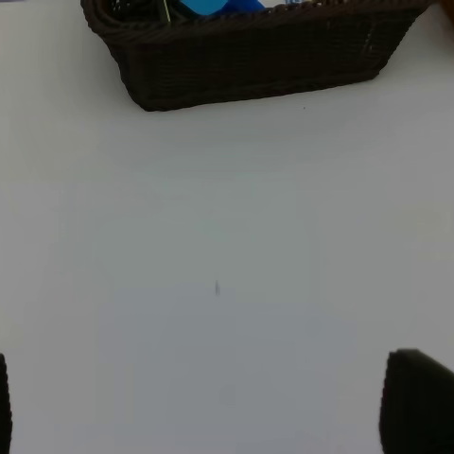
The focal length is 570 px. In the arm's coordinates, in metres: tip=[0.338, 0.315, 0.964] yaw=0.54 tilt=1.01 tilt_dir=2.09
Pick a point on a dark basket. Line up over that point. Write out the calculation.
Dark basket: at (251, 57)
Where the gripper would land: below the picture
Error right in the picture ≈ 0.066 m
Error up in the picture ≈ 0.353 m
Picture right, in the arm's axes = (cos(yaw), sin(yaw)) = (cos(0.54), sin(0.54)) = (0.858, 0.514)
Picture up, in the arm's axes = (-sin(yaw), cos(yaw)) = (-0.514, 0.858)
Move = error right × picture right + error up × picture up = 0.066 × (0.858, 0.514) + 0.353 × (-0.514, 0.858) = (-0.125, 0.337) m
Target = tip + move = (0.338, 0.315) + (-0.125, 0.337) = (0.213, 0.652) m
Distance to move = √((-0.125)² + 0.337²) = 0.359 m
Lined up before the move (within 0.02 m)? 0.359 ≥ 0.02, so no
